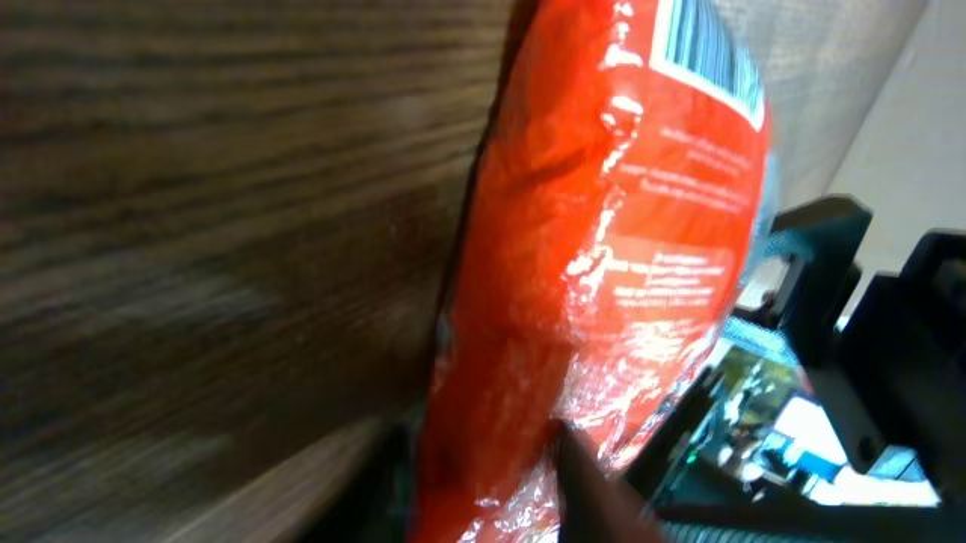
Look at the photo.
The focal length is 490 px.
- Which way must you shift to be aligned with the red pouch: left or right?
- Right.
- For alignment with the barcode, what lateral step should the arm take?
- Right: 3.6 cm.
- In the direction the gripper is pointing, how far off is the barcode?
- About 1.6 cm.
